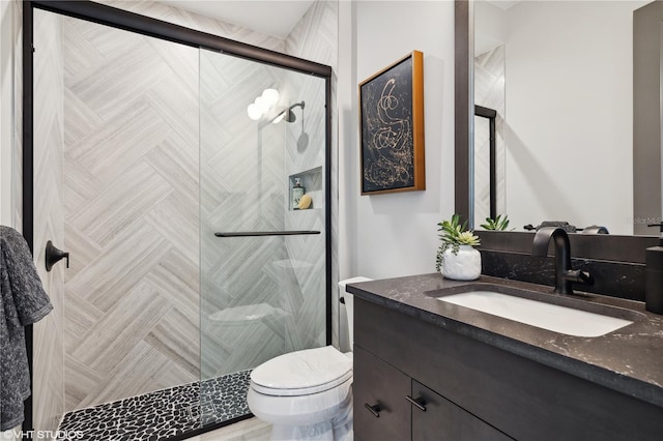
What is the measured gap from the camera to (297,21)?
247cm

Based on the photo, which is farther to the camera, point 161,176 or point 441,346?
point 161,176

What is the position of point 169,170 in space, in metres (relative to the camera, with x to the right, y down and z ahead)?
(-1.15, -0.36, 2.28)

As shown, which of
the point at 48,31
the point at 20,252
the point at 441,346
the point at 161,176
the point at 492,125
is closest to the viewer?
the point at 441,346

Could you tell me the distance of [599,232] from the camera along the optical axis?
942 millimetres

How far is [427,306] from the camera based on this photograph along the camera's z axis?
2.67ft

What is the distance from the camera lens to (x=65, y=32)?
2006 mm

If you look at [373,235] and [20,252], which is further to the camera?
[373,235]

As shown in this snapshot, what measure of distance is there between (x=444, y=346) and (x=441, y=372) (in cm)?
6

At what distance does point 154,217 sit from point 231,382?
47.7 inches

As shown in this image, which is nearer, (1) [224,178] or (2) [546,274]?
(2) [546,274]

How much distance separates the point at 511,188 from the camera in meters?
1.17

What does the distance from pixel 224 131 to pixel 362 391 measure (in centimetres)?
150

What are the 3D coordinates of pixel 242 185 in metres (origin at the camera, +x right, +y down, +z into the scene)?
(-0.52, -0.20, 1.90)

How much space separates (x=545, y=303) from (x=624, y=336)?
1.10 ft

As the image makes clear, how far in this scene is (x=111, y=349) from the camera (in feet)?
6.92

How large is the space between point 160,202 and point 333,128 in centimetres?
130

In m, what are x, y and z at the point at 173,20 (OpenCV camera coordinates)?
(-1.12, -1.42, 2.29)

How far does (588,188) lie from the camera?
0.97 meters

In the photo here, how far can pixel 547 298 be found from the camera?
0.93 metres

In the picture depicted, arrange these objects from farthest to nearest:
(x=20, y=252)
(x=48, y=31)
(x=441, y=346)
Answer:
(x=48, y=31), (x=20, y=252), (x=441, y=346)

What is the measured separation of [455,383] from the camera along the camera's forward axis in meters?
0.72

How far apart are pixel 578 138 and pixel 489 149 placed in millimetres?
296
